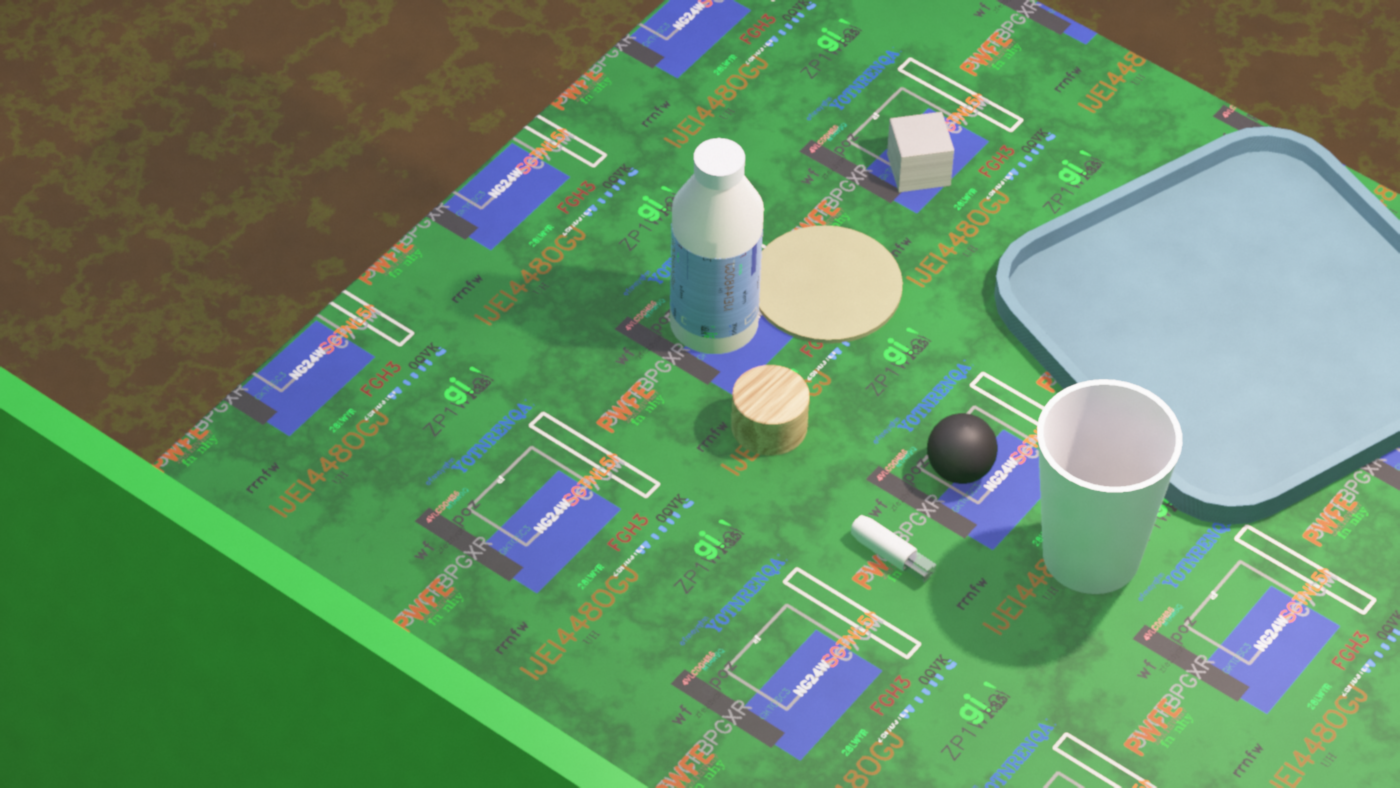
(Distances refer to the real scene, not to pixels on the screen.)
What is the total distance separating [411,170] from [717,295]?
1.328 m

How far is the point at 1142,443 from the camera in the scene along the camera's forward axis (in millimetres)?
2392

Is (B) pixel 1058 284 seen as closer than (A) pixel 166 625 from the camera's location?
No

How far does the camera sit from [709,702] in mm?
2360

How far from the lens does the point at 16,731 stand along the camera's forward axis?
235.7 cm

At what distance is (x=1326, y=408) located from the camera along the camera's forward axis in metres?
2.507

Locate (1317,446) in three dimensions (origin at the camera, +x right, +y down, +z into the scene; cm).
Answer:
(37.6, 3.2, 248.7)

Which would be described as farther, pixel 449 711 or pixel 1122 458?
pixel 1122 458

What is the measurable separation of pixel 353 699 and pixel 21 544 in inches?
9.66

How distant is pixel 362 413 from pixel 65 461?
423 mm

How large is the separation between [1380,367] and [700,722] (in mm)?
501

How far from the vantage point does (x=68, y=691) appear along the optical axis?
7.456 feet

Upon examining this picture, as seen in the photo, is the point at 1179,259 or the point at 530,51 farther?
the point at 530,51

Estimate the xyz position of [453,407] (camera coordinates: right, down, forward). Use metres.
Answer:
(-0.151, 0.008, 2.498)

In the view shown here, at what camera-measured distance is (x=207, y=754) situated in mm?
2206

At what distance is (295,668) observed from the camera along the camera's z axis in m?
2.070

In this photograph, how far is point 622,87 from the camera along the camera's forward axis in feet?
8.776
